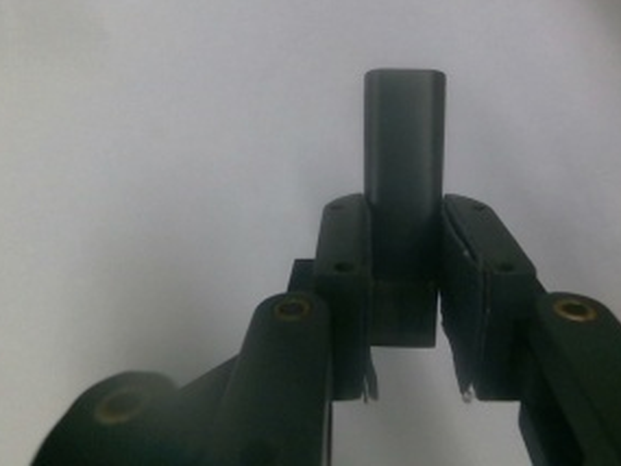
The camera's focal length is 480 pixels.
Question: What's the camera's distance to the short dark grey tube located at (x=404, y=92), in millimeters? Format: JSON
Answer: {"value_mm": 90}

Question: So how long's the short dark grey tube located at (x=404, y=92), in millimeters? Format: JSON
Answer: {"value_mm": 40}

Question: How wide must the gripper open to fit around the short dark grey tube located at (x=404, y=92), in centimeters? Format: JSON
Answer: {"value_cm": 1.5}

